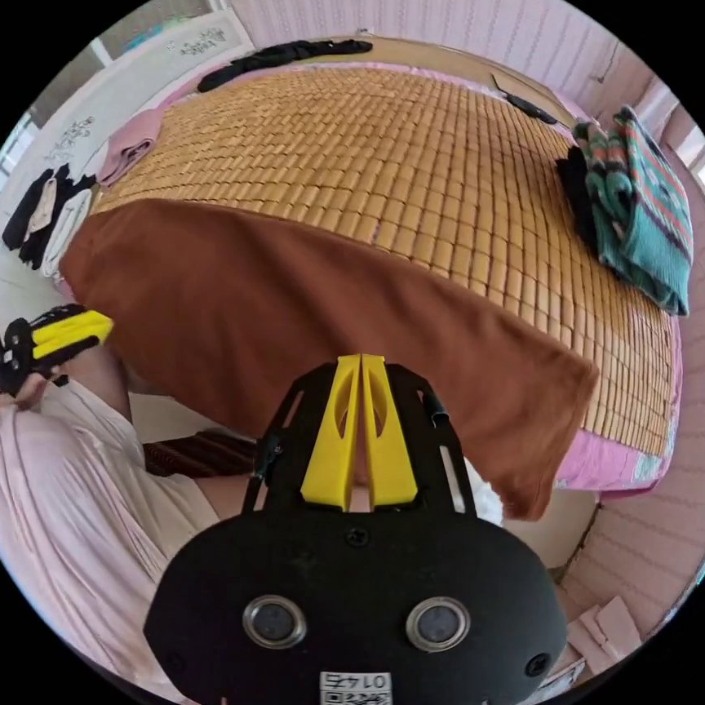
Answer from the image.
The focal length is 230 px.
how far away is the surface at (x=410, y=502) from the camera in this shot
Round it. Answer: The distance from the camera to the surface at (x=410, y=502) is 6cm.
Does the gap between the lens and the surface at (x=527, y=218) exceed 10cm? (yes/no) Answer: yes
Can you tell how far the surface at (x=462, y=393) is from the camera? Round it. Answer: The camera is separated from the surface at (x=462, y=393) by 20cm.
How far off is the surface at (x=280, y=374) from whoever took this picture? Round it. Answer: The distance from the camera to the surface at (x=280, y=374) is 22cm.
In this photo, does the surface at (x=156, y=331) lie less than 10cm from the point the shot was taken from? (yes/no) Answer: no
